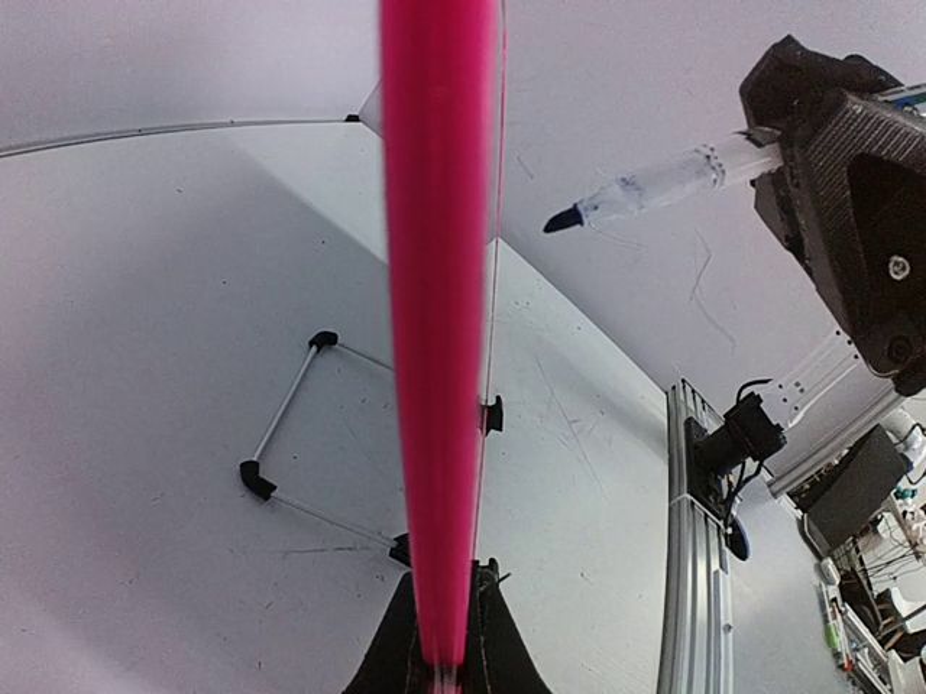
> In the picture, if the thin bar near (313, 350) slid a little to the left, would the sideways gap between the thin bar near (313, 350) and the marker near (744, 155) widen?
yes
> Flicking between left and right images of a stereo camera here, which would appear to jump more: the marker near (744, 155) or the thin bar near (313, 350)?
the marker
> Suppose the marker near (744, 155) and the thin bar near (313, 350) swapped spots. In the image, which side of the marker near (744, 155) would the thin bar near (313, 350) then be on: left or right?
right
